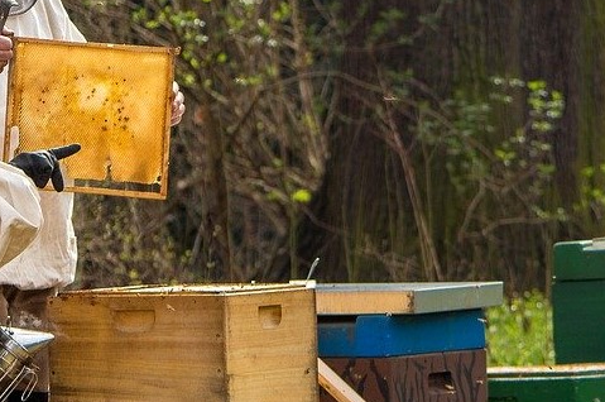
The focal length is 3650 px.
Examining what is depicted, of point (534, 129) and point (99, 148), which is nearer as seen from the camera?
point (99, 148)

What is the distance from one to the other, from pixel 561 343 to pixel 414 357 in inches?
98.2

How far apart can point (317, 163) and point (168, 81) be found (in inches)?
525

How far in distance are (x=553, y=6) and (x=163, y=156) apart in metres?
12.5

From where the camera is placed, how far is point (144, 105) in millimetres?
9011

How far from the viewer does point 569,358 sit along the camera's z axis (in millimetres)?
11959

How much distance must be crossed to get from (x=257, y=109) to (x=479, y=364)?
39.9ft

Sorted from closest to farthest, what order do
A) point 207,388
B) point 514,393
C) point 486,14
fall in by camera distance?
point 207,388 < point 514,393 < point 486,14

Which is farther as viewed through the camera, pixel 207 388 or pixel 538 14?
pixel 538 14

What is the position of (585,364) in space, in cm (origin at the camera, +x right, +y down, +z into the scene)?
(91, 53, 1168)

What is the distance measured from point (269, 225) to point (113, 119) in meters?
14.9

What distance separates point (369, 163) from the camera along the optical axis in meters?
20.4

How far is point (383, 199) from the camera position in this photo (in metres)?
20.3

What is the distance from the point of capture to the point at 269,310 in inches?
334

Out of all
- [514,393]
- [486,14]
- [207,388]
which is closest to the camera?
[207,388]

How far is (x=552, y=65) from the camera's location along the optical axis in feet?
69.8

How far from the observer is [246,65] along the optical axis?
2131 centimetres

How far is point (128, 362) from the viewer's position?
27.9 ft

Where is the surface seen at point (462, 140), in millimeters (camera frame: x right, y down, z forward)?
(880, -329, 19992)

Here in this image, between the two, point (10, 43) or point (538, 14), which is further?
point (538, 14)

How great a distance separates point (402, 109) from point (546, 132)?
1229 mm

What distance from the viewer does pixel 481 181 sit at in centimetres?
1999

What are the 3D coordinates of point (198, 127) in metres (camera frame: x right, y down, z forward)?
(-0.61, -0.43, 21.36)
